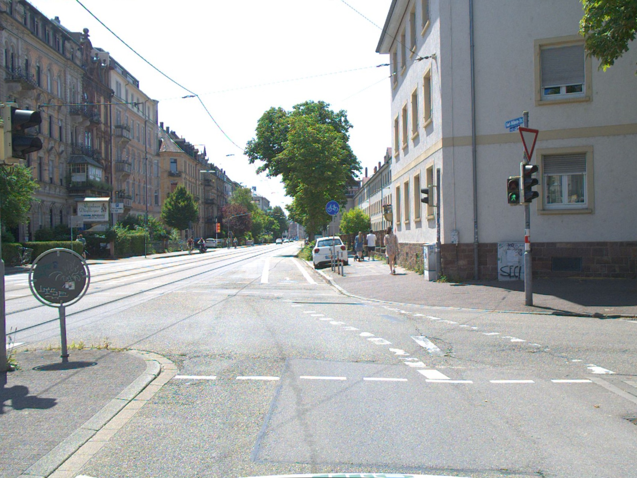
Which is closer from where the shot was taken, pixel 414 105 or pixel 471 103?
pixel 471 103

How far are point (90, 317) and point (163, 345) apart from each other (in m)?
4.21

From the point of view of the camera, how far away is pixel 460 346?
29.9 ft

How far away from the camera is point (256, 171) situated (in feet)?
202

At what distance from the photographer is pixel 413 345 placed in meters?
9.12

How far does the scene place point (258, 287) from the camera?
65.7 ft

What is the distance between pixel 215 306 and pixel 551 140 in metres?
10.6

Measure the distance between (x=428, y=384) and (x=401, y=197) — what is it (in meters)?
21.9

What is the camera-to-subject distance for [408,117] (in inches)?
1014

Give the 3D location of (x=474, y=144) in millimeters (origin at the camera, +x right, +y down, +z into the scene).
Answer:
(4625, -2660, 18968)

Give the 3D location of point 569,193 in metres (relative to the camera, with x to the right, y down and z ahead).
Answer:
(7.24, -1.25, 18.43)

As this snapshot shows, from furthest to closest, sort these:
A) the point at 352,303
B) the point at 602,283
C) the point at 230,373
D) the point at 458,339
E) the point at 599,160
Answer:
the point at 599,160, the point at 602,283, the point at 352,303, the point at 458,339, the point at 230,373

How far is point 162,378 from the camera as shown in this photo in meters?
6.96

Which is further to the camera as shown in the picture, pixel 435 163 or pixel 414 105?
pixel 414 105

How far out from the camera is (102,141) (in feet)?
224

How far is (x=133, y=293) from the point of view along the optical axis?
18.2m

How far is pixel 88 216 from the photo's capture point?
5220 centimetres

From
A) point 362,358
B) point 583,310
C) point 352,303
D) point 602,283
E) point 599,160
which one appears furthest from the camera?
point 599,160

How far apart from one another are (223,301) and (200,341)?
6.03 m

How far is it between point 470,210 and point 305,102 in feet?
138

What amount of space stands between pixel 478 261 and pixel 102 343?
12645 millimetres

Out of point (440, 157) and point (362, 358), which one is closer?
point (362, 358)

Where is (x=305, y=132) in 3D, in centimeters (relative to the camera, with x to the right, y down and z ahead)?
(-94, -765, 4865)
